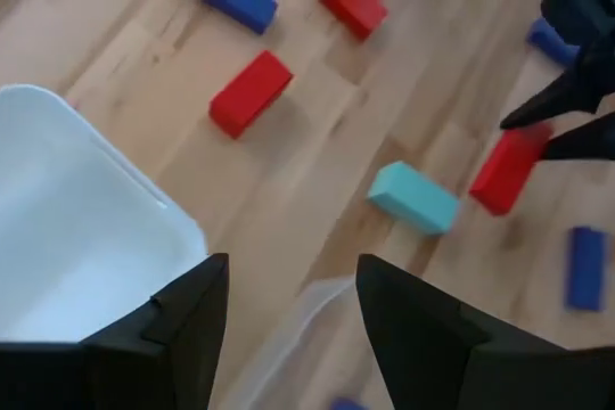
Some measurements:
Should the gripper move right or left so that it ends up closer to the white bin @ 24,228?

left

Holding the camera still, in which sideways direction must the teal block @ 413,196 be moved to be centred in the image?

left

